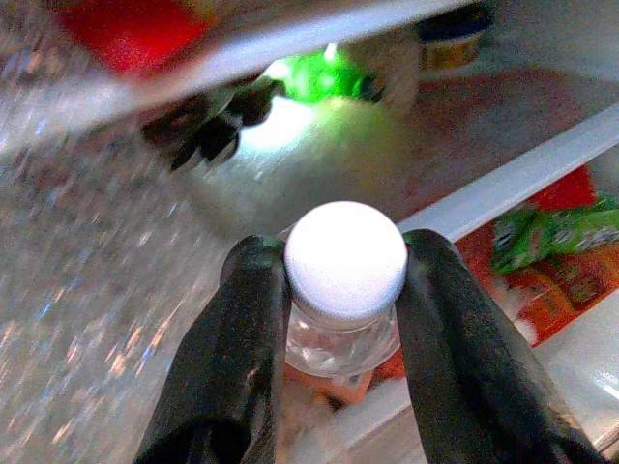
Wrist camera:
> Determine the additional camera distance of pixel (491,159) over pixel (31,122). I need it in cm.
24.9
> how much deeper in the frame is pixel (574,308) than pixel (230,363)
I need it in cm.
37.7
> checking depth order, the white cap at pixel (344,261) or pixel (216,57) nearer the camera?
white cap at pixel (344,261)
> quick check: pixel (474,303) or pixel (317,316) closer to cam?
pixel (474,303)
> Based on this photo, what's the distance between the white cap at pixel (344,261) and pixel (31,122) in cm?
8.9
